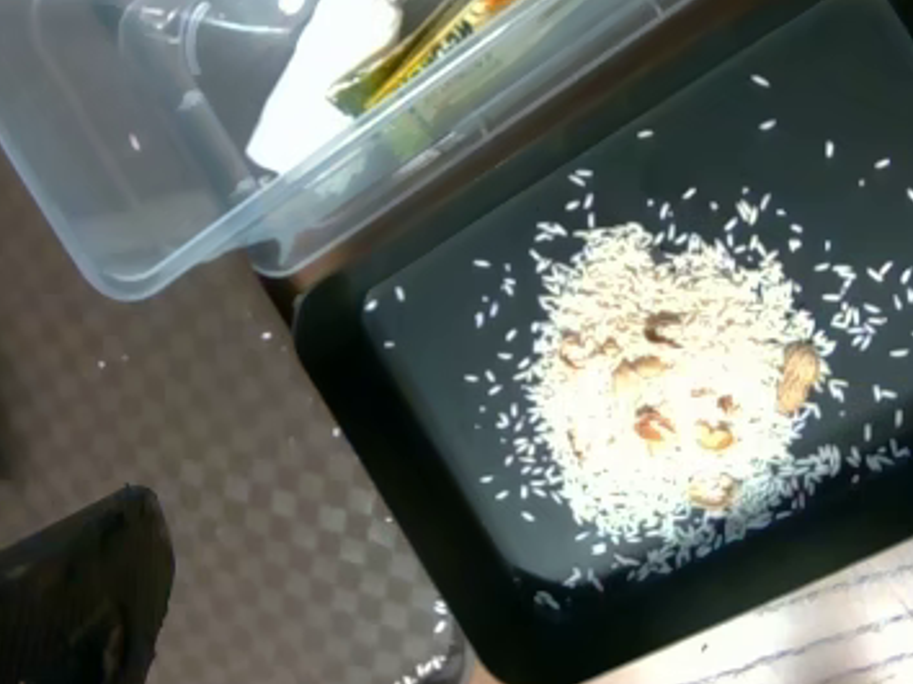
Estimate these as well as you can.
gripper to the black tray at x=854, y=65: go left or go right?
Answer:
right
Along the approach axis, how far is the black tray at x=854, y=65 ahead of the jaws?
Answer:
approx. 0.237 m
